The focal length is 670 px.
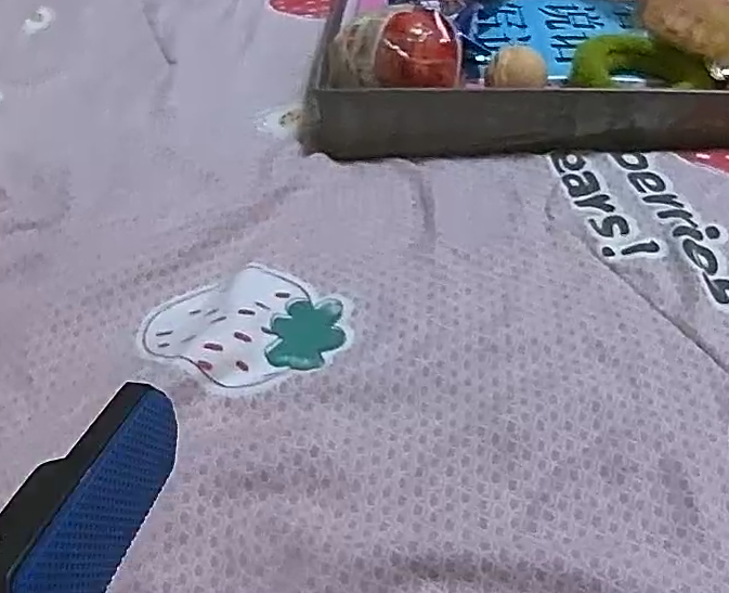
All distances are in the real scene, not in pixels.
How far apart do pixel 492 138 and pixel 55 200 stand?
0.21 metres

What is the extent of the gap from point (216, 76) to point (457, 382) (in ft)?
0.82

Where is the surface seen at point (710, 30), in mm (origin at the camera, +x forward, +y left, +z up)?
(291, -176, 134)

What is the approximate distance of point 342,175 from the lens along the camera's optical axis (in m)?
0.30

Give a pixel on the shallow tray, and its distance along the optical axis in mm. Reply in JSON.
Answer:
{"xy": [585, 126], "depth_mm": 298}

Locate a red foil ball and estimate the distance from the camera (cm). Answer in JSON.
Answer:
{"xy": [414, 50], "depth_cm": 29.7}

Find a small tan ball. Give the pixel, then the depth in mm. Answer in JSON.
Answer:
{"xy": [515, 66], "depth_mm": 310}

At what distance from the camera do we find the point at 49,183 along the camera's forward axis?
0.30m

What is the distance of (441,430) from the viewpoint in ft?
0.66

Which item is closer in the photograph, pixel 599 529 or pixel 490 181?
pixel 599 529

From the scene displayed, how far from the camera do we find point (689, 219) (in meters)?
0.26

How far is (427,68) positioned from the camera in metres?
0.30

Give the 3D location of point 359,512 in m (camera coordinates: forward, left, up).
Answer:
(0.183, 0.003, -0.061)

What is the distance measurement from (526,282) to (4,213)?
0.24 meters

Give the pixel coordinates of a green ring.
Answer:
(617, 59)

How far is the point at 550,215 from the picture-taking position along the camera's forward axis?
0.895 feet

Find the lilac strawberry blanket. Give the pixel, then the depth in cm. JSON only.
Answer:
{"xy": [428, 429], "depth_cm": 20.1}

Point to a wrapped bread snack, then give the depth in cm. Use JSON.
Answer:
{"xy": [710, 17], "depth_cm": 29.4}

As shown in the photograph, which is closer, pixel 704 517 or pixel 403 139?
pixel 704 517

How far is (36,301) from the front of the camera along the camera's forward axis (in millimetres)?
249

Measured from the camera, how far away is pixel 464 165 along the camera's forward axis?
0.31 meters

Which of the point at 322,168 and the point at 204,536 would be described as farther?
the point at 322,168

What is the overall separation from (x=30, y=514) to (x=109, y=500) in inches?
0.67
